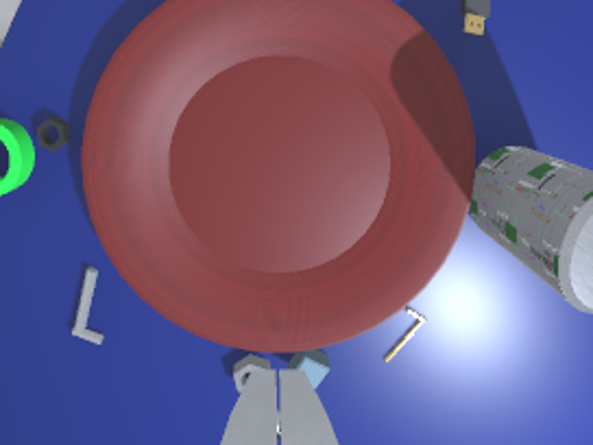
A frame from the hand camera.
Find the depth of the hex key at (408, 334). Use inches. 13.2
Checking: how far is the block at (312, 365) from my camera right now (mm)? 317
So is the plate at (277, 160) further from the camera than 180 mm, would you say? Yes
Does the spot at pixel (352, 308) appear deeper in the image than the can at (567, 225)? Yes
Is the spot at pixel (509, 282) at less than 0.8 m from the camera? Yes
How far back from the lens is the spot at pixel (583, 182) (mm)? 204
